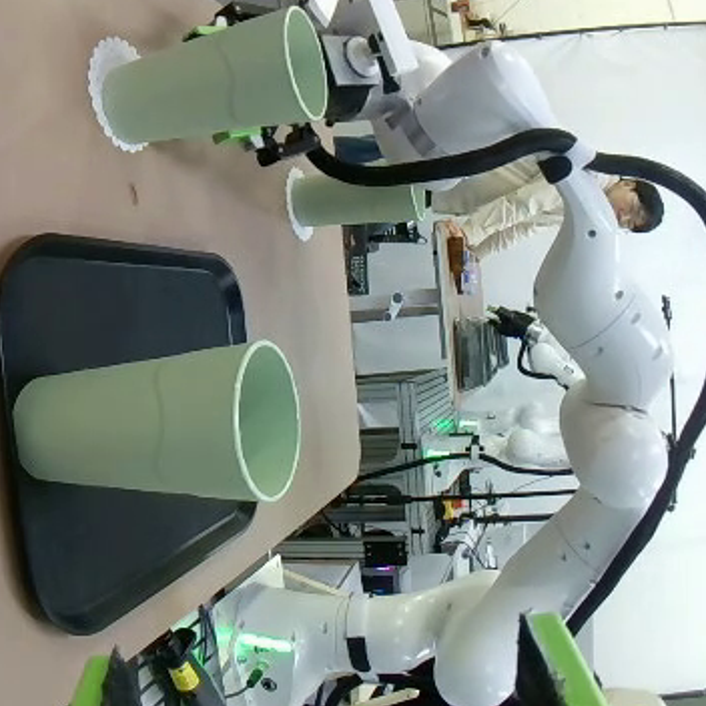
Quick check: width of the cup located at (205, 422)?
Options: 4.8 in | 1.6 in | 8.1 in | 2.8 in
2.8 in

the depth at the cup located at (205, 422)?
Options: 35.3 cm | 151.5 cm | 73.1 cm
35.3 cm

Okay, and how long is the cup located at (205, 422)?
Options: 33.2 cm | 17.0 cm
17.0 cm

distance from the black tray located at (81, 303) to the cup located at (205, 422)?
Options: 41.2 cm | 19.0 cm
19.0 cm

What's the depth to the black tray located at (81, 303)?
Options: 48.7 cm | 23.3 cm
48.7 cm

